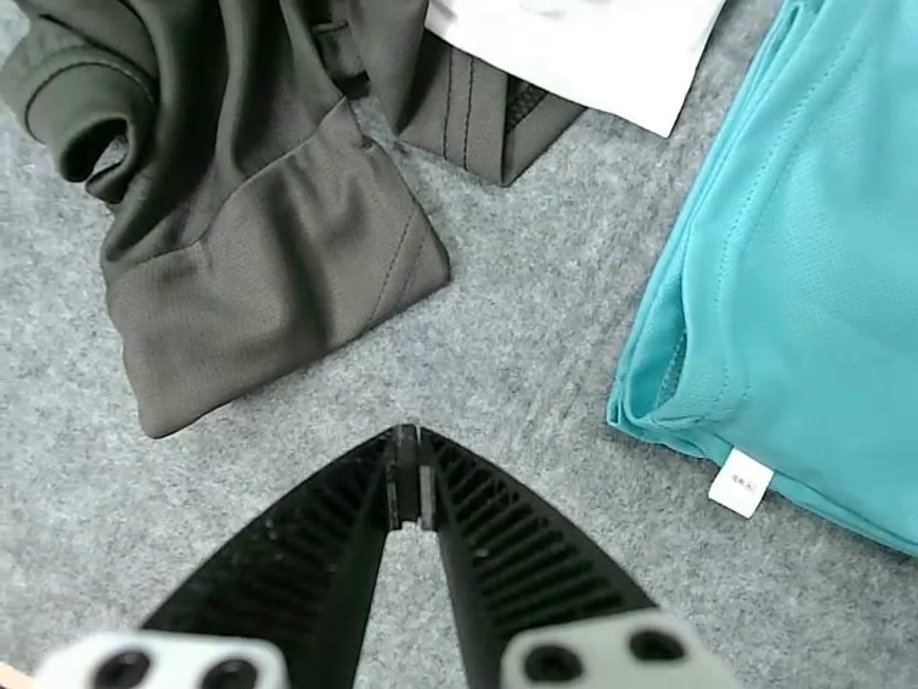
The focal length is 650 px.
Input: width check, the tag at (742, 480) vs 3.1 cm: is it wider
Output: No
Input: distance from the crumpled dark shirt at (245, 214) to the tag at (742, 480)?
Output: 15.7 cm
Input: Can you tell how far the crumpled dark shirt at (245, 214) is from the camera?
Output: 17.9 cm
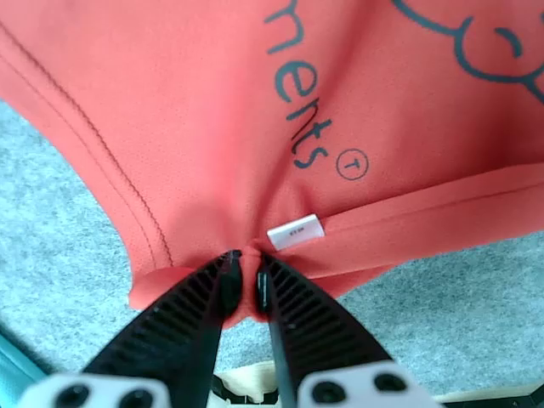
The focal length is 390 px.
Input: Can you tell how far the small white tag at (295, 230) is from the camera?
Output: 14.6 cm
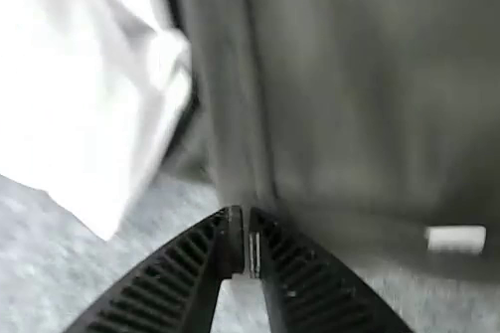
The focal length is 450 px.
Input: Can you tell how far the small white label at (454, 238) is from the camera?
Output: 13.9 cm
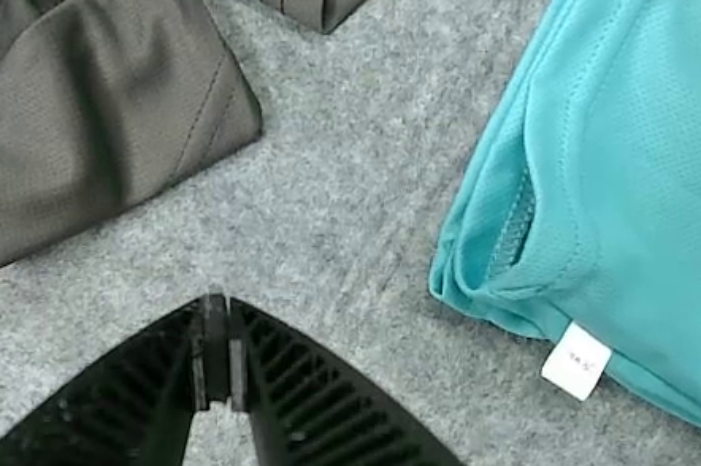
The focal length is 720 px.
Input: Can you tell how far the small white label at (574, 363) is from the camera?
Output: 19.0 cm
